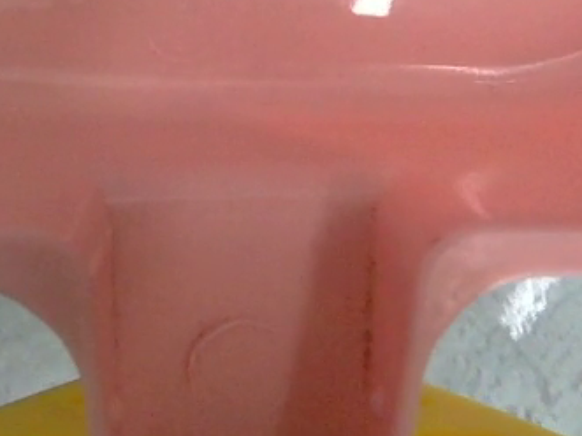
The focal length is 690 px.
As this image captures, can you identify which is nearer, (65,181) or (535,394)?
(65,181)

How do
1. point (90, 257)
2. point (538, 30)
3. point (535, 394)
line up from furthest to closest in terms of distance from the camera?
point (535, 394) → point (538, 30) → point (90, 257)

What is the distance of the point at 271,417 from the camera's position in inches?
2.29

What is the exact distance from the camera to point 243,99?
6.8 cm

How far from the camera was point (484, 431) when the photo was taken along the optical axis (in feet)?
0.24

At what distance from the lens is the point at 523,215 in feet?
0.17

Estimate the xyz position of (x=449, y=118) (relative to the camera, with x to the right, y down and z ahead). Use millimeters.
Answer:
(15, -10, 68)

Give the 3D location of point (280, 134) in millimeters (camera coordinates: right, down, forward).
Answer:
(-1, -8, 63)

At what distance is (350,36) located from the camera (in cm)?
7.4

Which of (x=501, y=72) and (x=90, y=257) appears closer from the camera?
(x=90, y=257)

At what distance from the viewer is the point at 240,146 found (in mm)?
60

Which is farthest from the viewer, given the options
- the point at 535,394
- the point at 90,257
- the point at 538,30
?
the point at 535,394

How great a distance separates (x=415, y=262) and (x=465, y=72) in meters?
0.03

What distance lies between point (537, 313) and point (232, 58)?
0.17 metres

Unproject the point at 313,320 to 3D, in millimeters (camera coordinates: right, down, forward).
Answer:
(2, 8, 56)

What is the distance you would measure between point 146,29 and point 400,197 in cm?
3.4

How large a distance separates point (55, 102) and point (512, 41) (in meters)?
0.05

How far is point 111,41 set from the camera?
70 millimetres

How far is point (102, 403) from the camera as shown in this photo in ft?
0.17

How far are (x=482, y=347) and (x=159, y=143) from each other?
17.7 centimetres

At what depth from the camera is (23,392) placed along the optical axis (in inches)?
9.24

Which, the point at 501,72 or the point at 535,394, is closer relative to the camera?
the point at 501,72
